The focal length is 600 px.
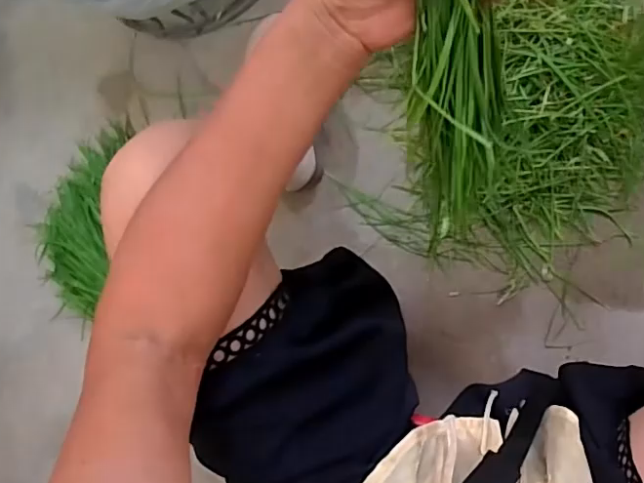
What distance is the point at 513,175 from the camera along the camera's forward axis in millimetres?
766

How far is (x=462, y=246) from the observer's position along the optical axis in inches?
31.91

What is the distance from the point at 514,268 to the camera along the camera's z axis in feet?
2.60

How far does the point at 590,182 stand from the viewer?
0.75 metres

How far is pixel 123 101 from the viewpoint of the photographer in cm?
89.8

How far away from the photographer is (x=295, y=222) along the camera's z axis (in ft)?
2.81

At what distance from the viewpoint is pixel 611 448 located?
423mm
